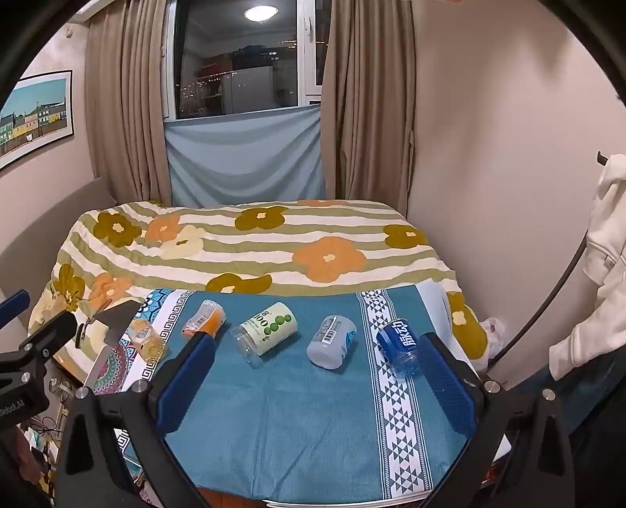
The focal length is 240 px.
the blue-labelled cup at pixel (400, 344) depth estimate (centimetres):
34.3
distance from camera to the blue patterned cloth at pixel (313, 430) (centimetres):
28.9
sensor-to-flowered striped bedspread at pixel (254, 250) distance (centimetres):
99.4
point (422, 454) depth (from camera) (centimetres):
24.0
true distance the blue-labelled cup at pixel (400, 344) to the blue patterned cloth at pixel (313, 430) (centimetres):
18.6
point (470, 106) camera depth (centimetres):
68.4
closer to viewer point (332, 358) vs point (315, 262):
point (332, 358)
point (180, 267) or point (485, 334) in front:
point (485, 334)
